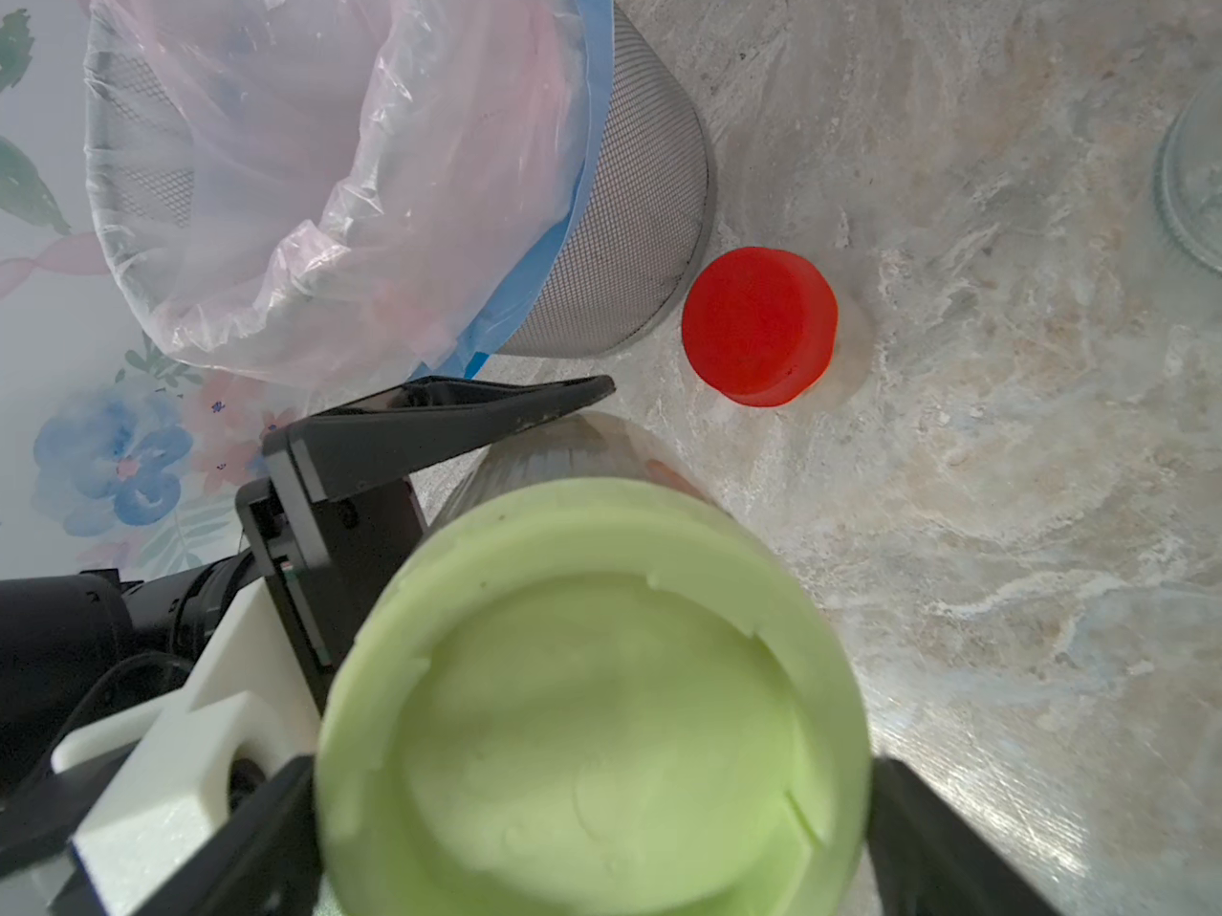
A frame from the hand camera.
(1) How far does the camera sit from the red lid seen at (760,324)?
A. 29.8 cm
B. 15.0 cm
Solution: A.
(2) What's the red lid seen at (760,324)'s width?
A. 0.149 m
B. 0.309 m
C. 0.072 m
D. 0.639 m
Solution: C.
